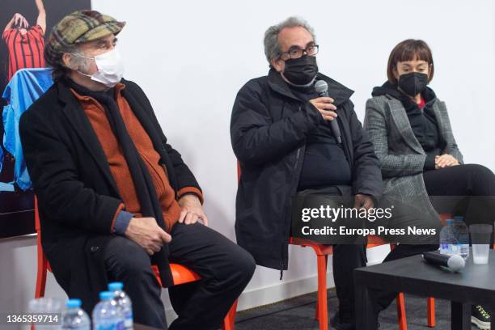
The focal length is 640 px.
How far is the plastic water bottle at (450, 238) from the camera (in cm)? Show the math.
Edge pixels: (449, 218), (450, 254)
Actual span ≈ 13.1 cm
Span in pixels = √((450 − 449)² + (254 − 218)²) = 36 px
Depth = focal length × actual span ÷ span in pixels = 640 × 13.1 ÷ 36 = 232.9 cm
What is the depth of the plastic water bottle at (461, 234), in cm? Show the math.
Edge pixels: (460, 216), (465, 259)
Actual span ≈ 15.4 cm
Span in pixels = √((465 − 460)² + (259 − 216)²) = 43 px
Depth = focal length × actual span ÷ span in pixels = 640 × 15.4 ÷ 43 = 229.2 cm
